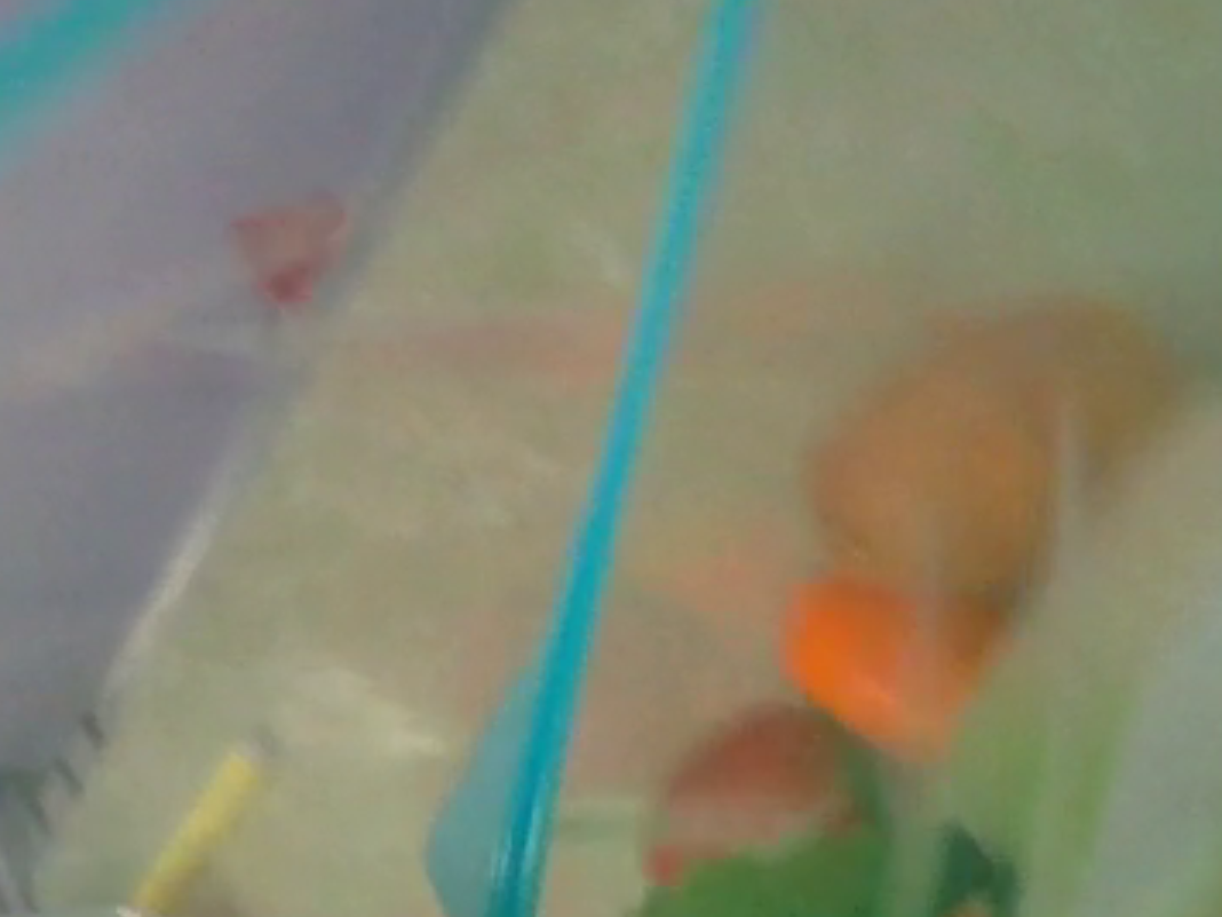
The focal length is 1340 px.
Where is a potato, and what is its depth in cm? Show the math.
Pixel: (935, 485)
Opposite edges: (866, 576), (1110, 306)
Size in the image = √((1110 − 866)² + (576 − 306)²) = 364 px
Actual size ≈ 9.4 cm
Distance = focal length × actual size ÷ size in the image = 1340 × 9.4 ÷ 364 = 34.6 cm
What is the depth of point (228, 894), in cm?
53.5
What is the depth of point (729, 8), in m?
0.461
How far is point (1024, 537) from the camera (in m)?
0.338
